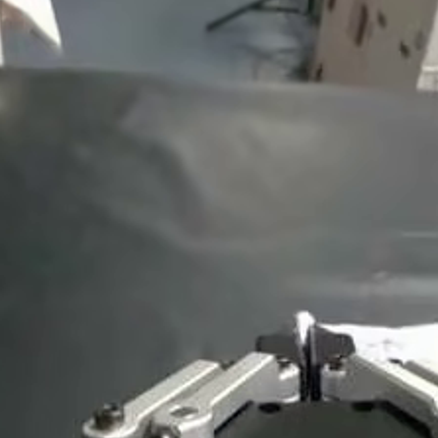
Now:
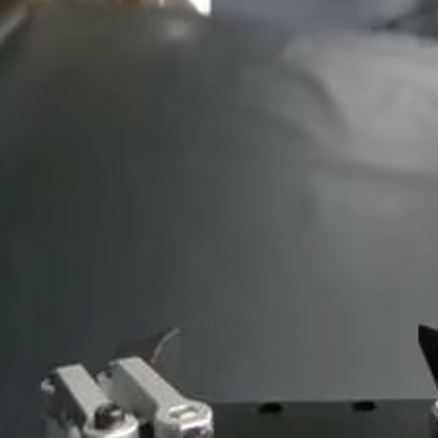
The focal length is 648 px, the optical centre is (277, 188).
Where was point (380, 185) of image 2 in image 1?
[251, 293]
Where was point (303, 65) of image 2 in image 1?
[149, 130]
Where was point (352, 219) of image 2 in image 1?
[221, 352]
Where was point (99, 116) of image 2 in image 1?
out of view
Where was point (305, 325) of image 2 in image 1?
out of view
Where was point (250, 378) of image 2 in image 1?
out of view
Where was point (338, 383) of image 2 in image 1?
out of view
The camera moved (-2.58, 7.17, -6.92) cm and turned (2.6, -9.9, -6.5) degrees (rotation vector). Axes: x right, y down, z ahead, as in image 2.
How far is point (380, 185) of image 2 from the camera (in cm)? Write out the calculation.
Same point in image 1: (251, 293)
Lens distortion: small
Corrected for the turn = (251, 293) rotated by (-2.6, 9.9, 6.5) degrees = (350, 327)
Parallax in y = 327 − 185 = 142 px
Pixels from centre = 327 − 188 = 139 px
Depth = (focal length × move down − pixels from centre × move ahead) / parallax = (648 × 7.17 − 139 × (-6.92)) / 142 = (4646.16 − (-961.88)) / 142 = 5608.04 / 142 = 39.5 cm
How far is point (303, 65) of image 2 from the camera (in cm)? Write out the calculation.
Same point in image 1: (149, 130)
Lens distortion: small
Corrected for the turn = (149, 130) rotated by (-2.6, 9.9, 6.5) degrees = (268, 153)
Parallax in y = 153 − 65 = 88 px
Pixels from centre = 153 − 188 = -35 px
Depth = (focal length × move down − pixels from centre × move ahead) / parallax = (648 × 7.17 − (-35) × (-6.92)) / 88 = (4646.16 − 242.2) / 88 = 4403.96 / 88 = 50.0 cm
